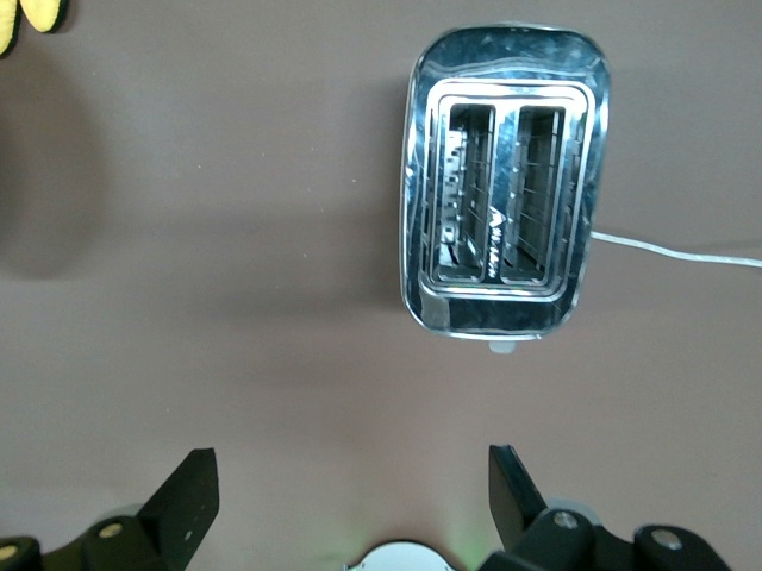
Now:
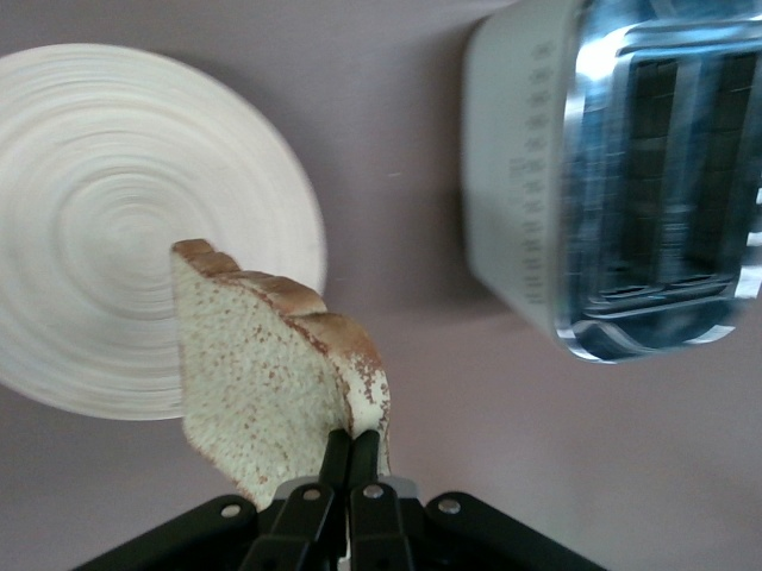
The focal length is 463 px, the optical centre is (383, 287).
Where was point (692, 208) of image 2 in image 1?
[510, 219]
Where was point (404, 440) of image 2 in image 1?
[345, 405]
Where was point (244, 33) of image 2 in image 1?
[258, 69]
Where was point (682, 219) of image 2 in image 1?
[503, 226]
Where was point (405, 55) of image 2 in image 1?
[370, 93]
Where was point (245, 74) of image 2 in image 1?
[255, 97]
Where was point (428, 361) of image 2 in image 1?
[370, 339]
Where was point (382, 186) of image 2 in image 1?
[344, 189]
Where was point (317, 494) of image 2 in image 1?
on the gripper
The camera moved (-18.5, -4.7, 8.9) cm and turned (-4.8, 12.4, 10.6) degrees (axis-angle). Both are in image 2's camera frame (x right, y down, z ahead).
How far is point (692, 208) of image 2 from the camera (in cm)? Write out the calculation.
In image 1: (510, 219)
Lens distortion: small
Without the rotation = (510, 219) rotated by (4.8, -12.4, -10.6) degrees = (391, 169)
Disparity in x = 391 - 692 = -301 px
Pixels from centre = 391 - 383 = 8 px
Depth = (focal length * move right - pixels from centre * move ahead) / disparity = (463 * (-18.5) - 8 * 8.9) / (-301) = (-8565.5 - 71.2) / (-301) = -8636.7 / (-301) = 28.7 cm
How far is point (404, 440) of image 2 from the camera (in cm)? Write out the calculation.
In image 1: (345, 405)
Lens distortion: small
Without the rotation = (345, 405) rotated by (4.8, -12.4, -10.6) degrees = (263, 383)
Disparity in x = 263 - 404 = -141 px
Pixels from centre = 263 - 383 = -120 px
Depth = (focal length * move right - pixels from centre * move ahead) / disparity = (463 * (-18.5) - (-120) * 8.9) / (-141) = (-8565.5 - (-1068)) / (-141) = -7497.5 / (-141) = 53.2 cm
